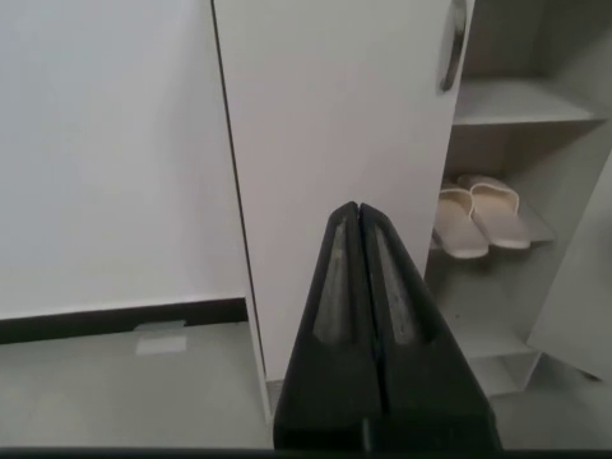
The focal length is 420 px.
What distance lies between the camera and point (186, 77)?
0.640m

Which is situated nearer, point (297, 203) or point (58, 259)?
point (297, 203)

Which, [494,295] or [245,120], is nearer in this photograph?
[245,120]

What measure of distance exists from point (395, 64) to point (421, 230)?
21.2cm

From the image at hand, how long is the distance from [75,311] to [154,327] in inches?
6.30

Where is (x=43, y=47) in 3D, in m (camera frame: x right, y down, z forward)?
(-0.366, -0.254, 0.596)

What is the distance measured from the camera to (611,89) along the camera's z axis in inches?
19.93

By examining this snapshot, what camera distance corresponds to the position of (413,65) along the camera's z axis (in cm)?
41.4

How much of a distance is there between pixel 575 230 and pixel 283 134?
17.57 inches

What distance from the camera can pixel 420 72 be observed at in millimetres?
417

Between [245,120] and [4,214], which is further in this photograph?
[4,214]

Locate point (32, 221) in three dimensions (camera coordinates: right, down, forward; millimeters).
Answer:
(-482, -15, 752)

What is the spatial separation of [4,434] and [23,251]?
330mm

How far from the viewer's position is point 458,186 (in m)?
0.678

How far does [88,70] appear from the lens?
62.0cm

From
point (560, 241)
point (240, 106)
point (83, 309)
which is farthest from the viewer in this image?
point (83, 309)

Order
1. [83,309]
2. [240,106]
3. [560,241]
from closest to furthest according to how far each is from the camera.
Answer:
1. [240,106]
2. [560,241]
3. [83,309]

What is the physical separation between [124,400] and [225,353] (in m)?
0.203

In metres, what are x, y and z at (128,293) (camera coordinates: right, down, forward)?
(-0.367, 0.133, 0.874)

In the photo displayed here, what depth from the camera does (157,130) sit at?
0.682 meters

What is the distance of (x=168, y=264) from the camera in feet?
2.765

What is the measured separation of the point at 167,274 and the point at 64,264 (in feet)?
0.621

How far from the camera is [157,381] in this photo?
830mm
